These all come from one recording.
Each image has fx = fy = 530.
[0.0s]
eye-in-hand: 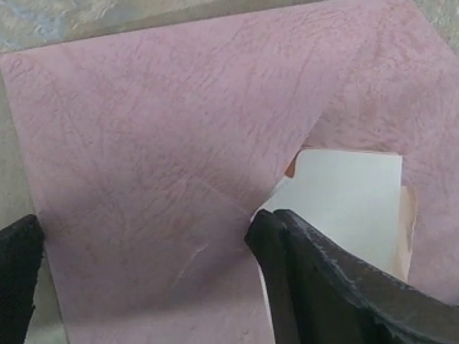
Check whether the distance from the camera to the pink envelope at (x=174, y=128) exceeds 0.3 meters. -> no
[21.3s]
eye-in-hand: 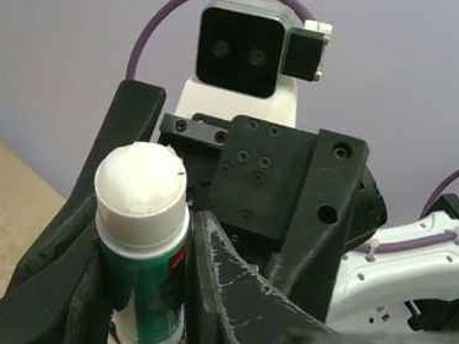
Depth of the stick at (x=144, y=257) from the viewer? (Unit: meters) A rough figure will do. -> 0.11
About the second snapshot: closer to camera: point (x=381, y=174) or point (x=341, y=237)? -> point (x=341, y=237)
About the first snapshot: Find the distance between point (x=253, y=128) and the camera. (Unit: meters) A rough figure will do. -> 0.17
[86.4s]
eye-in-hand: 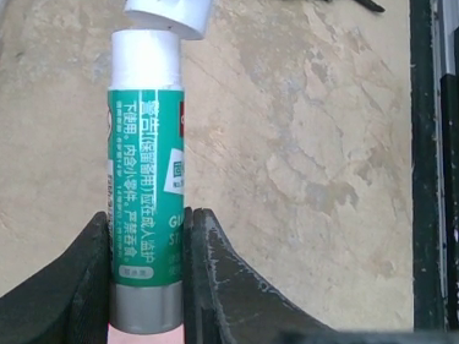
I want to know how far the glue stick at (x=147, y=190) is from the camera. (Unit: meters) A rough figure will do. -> 0.12
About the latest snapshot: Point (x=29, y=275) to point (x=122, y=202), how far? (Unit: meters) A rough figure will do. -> 0.24
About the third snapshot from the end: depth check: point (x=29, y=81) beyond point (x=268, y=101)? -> no
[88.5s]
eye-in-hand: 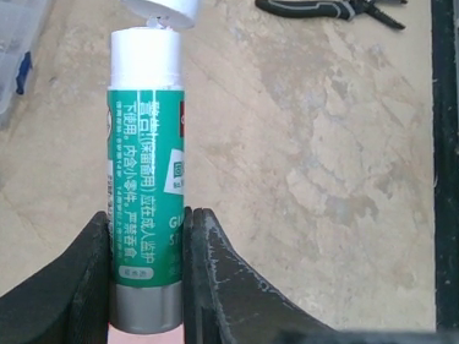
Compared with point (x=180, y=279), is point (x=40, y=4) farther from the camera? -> yes
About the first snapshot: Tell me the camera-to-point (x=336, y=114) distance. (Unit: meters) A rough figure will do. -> 0.18
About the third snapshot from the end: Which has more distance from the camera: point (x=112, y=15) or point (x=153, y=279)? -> point (x=112, y=15)
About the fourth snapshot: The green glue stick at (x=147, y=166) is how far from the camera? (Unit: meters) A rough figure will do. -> 0.12
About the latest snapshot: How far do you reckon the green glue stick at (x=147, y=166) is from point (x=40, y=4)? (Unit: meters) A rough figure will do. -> 0.35
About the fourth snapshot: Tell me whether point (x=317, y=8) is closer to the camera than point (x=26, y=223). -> no
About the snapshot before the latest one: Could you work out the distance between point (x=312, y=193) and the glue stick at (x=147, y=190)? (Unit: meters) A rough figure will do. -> 0.32
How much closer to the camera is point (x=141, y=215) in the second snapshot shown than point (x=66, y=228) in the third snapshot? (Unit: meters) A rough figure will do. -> 0.26
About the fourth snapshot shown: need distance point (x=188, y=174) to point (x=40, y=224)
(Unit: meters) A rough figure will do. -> 0.12
